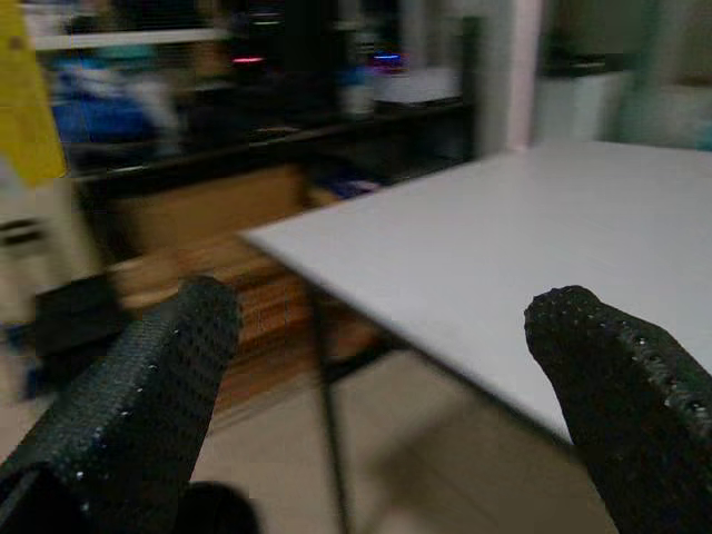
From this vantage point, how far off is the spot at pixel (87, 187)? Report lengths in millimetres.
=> 998 millimetres
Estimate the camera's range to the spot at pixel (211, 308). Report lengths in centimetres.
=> 8.8 centimetres
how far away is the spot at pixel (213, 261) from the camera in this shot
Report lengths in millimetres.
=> 1049 millimetres
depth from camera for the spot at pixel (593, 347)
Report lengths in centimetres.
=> 7.9 centimetres
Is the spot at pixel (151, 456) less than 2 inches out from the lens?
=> no
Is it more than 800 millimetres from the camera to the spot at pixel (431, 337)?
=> no
